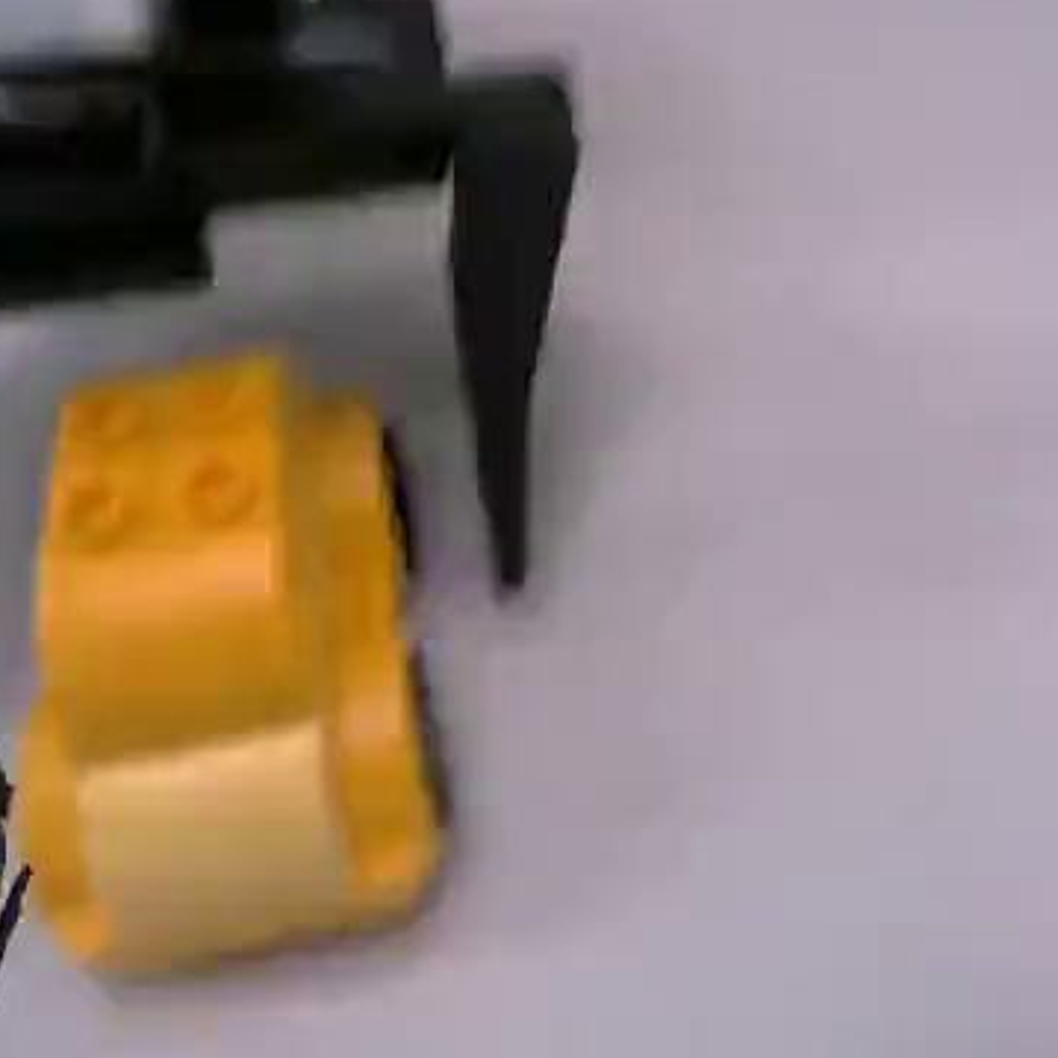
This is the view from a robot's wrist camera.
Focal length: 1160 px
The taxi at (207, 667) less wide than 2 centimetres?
No
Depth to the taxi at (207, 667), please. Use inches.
5.9 inches
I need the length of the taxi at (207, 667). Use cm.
8.6 centimetres
